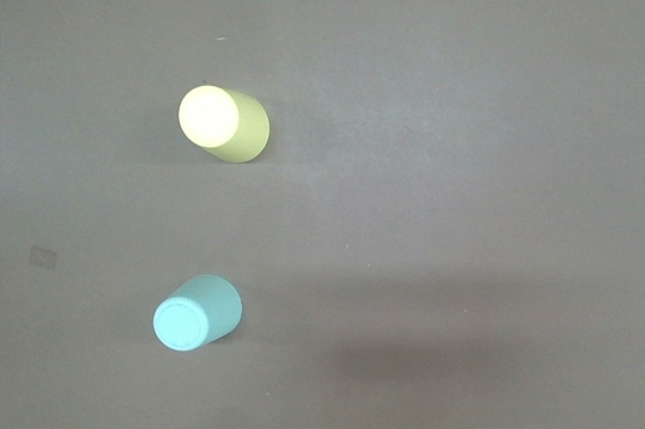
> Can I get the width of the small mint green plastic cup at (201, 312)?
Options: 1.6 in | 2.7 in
2.7 in
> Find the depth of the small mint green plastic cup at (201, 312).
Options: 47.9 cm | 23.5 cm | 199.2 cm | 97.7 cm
47.9 cm
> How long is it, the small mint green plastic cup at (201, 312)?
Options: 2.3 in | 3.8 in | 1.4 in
3.8 in
